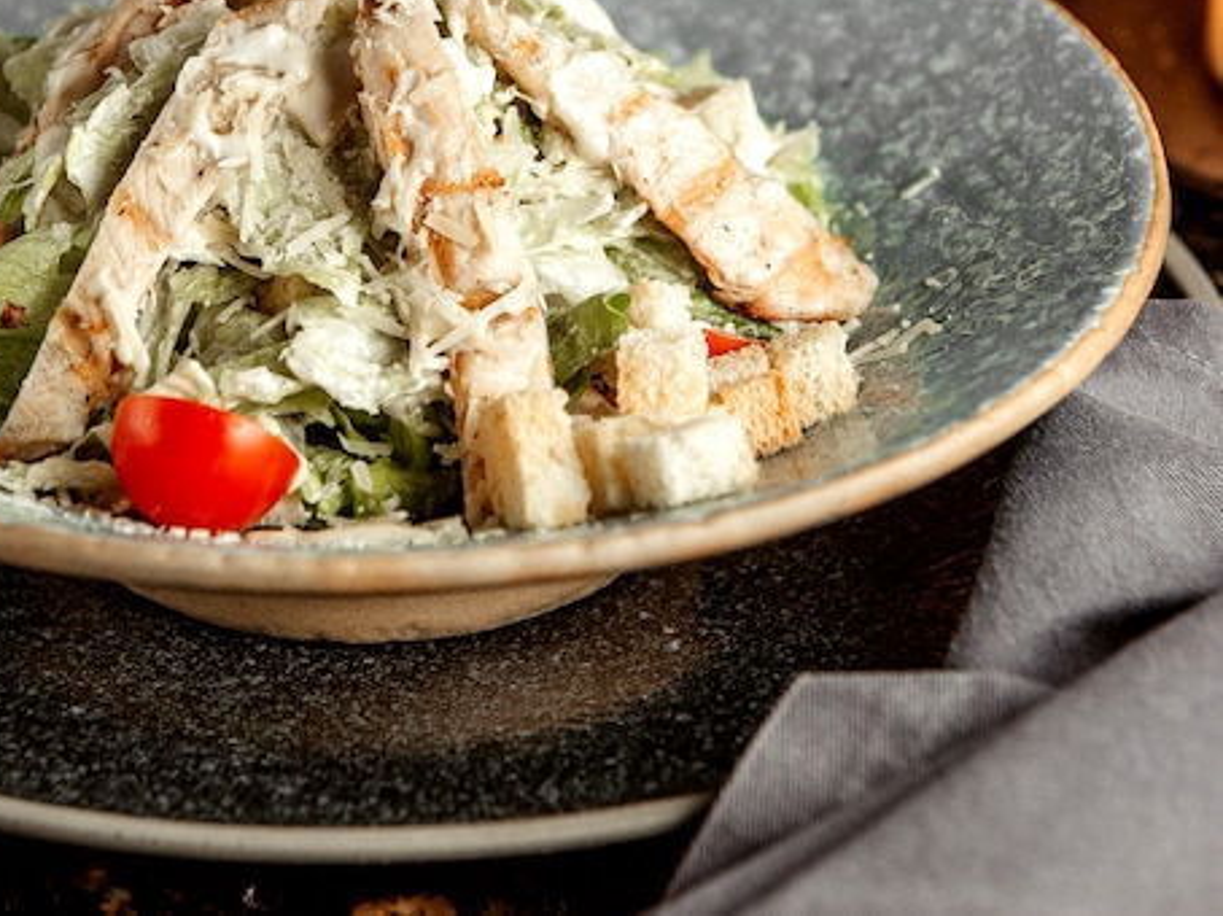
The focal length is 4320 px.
(1) How wide is the white bread cube at (523,462) where the fingers would close on it?
Solution: 1.7 centimetres
(2) Checking: how far is the white bread cube at (523,462) from my camera right now?
A: 65.6 centimetres
B: 31.6 centimetres
Solution: A
(3) Tell me how long the cherry tomato at (197,464) is, end to end.
Solution: 2.8 centimetres
(4) What's the distance between the grilled chicken strip at (451,216) and the cherry tomato at (197,464)?
A: 6.1 centimetres
B: 3.0 centimetres
Solution: A
(5) Compute the depth of the grilled chicken strip at (451,216) in camera coordinates.
A: 34.9 centimetres
B: 69.1 centimetres
Solution: B
